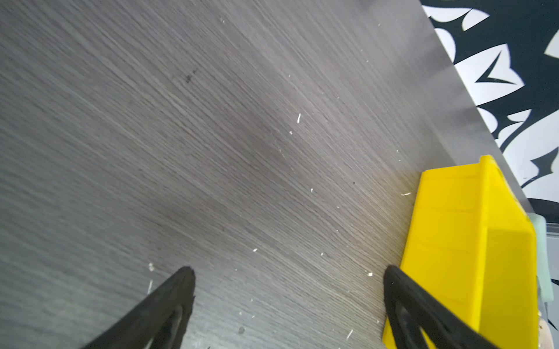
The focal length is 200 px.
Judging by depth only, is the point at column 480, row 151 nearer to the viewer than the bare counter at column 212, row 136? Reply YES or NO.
NO

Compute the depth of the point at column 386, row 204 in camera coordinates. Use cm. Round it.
Seen from the camera, the point at column 386, row 204 lies at a depth of 24 centimeters.

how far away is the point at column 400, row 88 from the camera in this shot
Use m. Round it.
The estimated depth of the point at column 400, row 88 from the camera is 0.29 meters.

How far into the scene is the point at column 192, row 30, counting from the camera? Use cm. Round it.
The z-distance from the camera to the point at column 192, row 30 is 15 centimeters.

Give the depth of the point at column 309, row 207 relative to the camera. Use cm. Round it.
The distance from the camera to the point at column 309, row 207 is 18 centimeters.

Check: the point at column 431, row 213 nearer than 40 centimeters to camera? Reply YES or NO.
YES

